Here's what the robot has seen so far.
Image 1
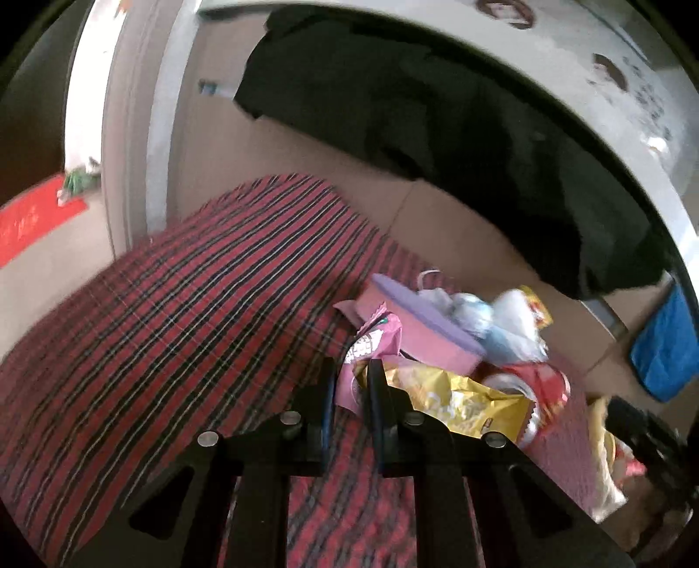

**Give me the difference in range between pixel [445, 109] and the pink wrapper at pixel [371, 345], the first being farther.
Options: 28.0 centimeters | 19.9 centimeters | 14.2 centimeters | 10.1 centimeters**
10.1 centimeters

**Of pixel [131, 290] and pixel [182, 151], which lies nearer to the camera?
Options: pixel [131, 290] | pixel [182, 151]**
pixel [131, 290]

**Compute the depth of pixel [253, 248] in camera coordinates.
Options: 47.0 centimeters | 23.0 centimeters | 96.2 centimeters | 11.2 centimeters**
23.0 centimeters

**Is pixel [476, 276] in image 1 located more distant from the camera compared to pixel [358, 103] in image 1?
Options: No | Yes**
Yes

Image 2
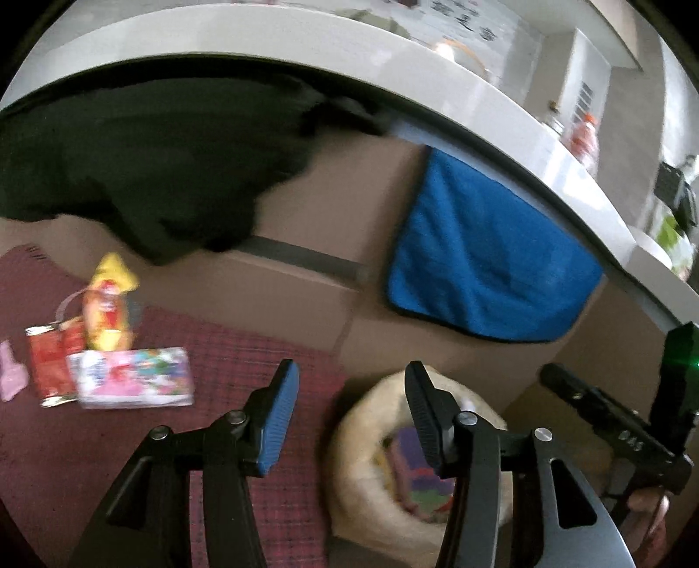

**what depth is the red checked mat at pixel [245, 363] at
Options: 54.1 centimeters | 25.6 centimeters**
25.6 centimeters

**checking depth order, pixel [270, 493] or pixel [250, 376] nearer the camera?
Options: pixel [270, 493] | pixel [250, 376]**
pixel [270, 493]

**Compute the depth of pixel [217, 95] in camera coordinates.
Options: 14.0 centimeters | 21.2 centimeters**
14.0 centimeters

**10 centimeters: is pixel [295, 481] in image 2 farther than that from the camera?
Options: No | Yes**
Yes

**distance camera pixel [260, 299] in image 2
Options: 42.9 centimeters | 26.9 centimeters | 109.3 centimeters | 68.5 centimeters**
26.9 centimeters

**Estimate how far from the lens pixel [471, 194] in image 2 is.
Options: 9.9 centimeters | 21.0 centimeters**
21.0 centimeters

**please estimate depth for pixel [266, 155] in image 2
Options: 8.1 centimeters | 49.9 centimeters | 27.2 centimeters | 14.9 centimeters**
14.9 centimeters

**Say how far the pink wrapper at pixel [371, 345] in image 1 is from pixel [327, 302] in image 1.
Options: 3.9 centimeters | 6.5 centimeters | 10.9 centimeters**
10.9 centimeters

